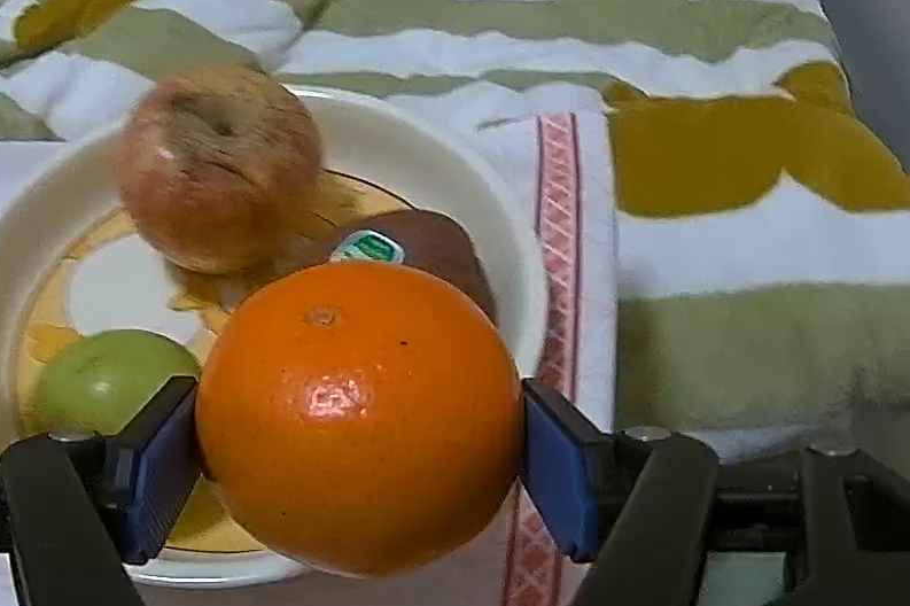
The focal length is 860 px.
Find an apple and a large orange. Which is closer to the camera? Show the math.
Apple: at (222, 180), depth ≈ 26.8 cm
Large orange: at (359, 421), depth ≈ 11.3 cm
Comparison: 11.3 < 26.8
Closer: large orange
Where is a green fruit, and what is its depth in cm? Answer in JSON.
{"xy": [113, 381], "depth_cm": 22.0}
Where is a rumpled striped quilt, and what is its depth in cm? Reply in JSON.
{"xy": [457, 2], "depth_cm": 77.8}
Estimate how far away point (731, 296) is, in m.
0.411
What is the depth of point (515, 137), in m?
0.372
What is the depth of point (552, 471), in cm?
11.0
